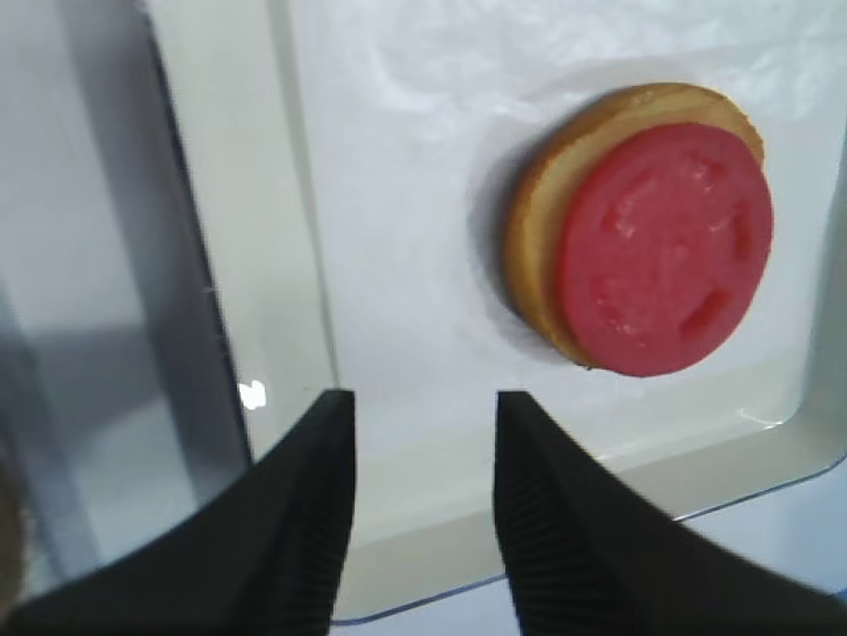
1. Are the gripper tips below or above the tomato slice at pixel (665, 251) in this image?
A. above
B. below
B
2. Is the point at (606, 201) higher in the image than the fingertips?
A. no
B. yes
B
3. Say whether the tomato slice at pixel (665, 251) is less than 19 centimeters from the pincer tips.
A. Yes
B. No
A
